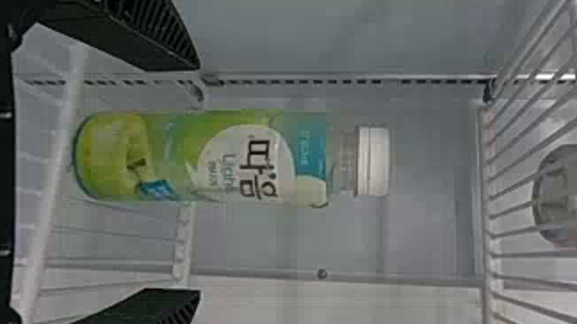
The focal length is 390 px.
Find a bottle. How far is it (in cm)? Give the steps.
Pixel: (268, 157)
Edges: (73, 151), (388, 162)
Size in pixels = √((388 - 73)² + (162 - 151)²) = 315 px
True size ≈ 17.5 cm
Distance = focal length · true size / size in pixels = 390 · 17.5 / 315 = 21.7 cm
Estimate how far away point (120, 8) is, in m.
0.119
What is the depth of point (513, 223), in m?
0.359
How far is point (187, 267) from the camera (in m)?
0.356
